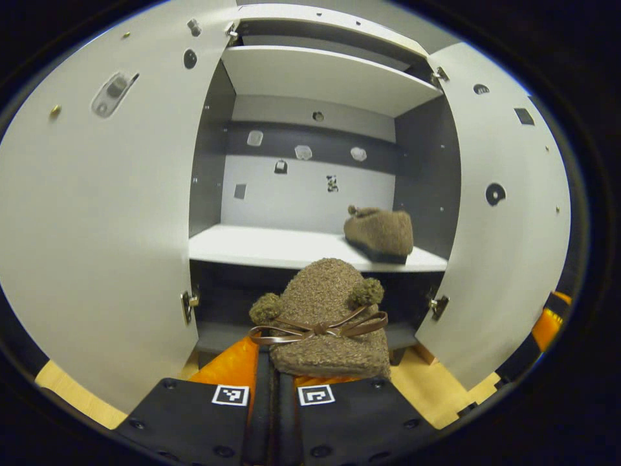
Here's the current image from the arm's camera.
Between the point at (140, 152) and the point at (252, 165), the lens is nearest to the point at (140, 152).
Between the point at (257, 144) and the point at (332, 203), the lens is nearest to the point at (257, 144).
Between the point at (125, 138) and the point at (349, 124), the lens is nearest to the point at (125, 138).
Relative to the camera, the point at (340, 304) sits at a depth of 13.6 cm.
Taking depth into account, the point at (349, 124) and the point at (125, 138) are 63.1 cm apart.
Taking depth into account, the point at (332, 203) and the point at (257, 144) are 30.6 cm apart.
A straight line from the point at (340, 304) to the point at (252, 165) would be 53.9 cm long.
